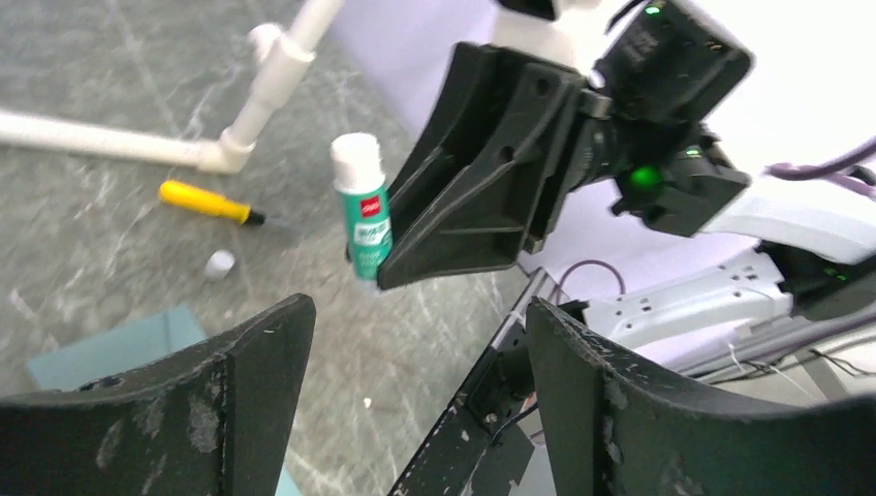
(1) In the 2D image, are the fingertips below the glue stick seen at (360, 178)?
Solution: Yes.
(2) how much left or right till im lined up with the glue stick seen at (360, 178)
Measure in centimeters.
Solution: Around 2.3 centimeters to the left.
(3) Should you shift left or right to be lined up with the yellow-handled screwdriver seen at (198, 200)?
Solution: That's left.
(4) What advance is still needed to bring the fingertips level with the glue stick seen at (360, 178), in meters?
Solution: Something like 0.046 meters.
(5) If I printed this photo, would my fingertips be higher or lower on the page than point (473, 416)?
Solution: The fingertips are higher in the photo.
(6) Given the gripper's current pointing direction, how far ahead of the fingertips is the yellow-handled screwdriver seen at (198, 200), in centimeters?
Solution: Approximately 22.9 centimeters.
